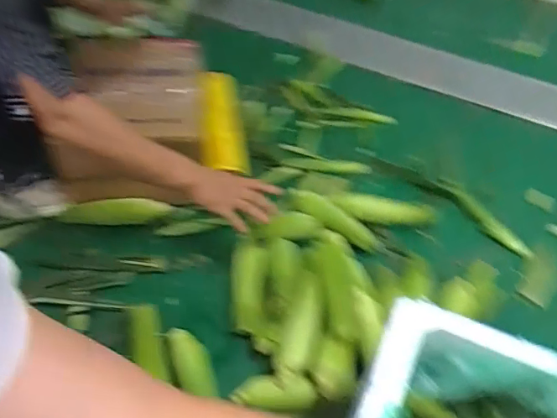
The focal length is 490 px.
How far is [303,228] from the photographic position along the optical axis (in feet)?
3.347

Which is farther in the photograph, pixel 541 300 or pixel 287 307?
pixel 541 300

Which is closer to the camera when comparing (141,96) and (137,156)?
(137,156)

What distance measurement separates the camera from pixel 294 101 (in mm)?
1428

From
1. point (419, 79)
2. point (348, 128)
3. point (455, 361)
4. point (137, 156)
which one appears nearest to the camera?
point (455, 361)

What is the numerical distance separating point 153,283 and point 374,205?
0.523m

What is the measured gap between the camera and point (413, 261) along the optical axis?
1090 millimetres

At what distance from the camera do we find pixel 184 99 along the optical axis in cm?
108.4

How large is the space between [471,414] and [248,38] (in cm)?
135.7

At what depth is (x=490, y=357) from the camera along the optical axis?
0.601m

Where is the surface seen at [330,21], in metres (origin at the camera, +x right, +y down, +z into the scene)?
(0.195, -0.697, 1.819)

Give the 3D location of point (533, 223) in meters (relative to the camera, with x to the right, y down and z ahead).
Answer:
(0.650, 0.037, 1.249)

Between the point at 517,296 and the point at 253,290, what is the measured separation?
0.574m

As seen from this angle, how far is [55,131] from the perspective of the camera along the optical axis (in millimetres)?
816

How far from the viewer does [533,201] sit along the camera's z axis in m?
1.252

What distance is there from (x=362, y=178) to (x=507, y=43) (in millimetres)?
1029

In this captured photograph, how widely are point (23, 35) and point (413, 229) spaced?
33.50 inches

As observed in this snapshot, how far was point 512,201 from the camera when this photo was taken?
1.281 metres

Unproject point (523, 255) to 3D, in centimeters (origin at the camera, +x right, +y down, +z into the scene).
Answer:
(57.3, 10.9, 114.6)

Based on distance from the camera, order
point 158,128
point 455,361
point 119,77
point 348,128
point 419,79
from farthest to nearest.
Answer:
point 419,79, point 348,128, point 119,77, point 158,128, point 455,361

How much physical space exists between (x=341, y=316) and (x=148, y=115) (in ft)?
1.922

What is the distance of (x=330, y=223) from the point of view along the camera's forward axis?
3.650 ft

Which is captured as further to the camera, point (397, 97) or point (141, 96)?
point (397, 97)
